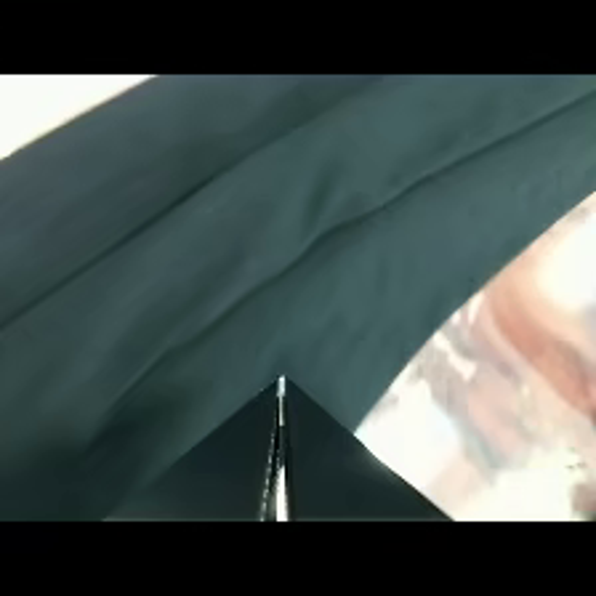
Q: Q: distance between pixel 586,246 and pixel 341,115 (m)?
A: 0.171 metres
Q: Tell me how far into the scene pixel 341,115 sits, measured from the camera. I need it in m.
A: 0.243 metres
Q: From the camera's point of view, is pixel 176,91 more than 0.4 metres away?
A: No
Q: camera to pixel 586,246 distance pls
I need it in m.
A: 0.336 metres
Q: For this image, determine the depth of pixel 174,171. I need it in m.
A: 0.214 metres
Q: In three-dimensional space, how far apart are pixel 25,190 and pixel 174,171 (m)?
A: 0.048 metres
